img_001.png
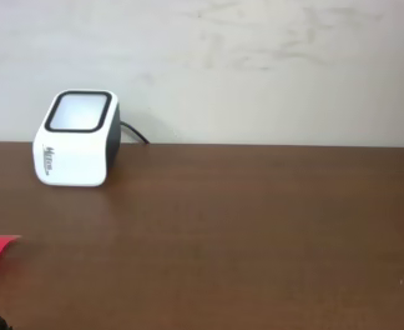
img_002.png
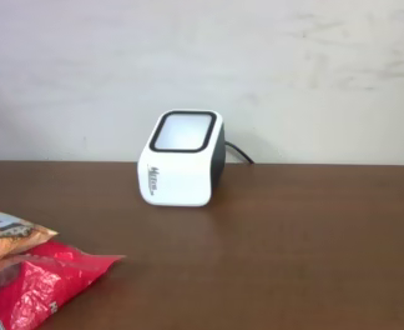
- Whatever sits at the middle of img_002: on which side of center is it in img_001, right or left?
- left
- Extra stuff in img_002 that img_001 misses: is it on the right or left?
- left
